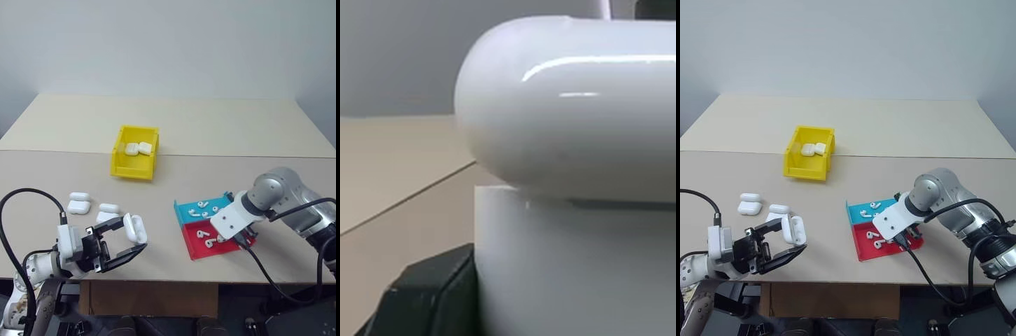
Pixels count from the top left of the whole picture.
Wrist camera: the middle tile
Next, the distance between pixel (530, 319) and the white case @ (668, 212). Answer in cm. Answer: 2.3 cm.
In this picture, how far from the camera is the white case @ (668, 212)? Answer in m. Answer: 0.084 m.
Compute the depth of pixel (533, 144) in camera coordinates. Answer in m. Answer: 0.076 m.
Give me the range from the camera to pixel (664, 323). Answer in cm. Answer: 8.4 cm.
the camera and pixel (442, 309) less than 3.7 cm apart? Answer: No.
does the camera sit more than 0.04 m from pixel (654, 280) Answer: Yes.
